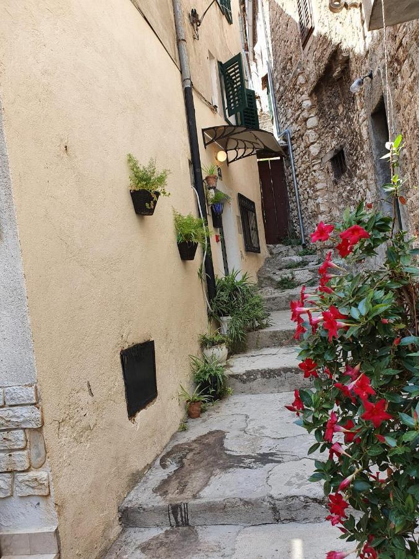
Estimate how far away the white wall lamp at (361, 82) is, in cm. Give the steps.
Edge pixels: (350, 91), (372, 72)
Real size ≈ 34.6 cm
Apparent size = sqrt((372 - 350)^2 + (91 - 72)^2) = 29 px
Focal length ≈ 440 px
Distance = focal length * real size / apparent size = 440 * 34.6 / 29 = 525.0 cm
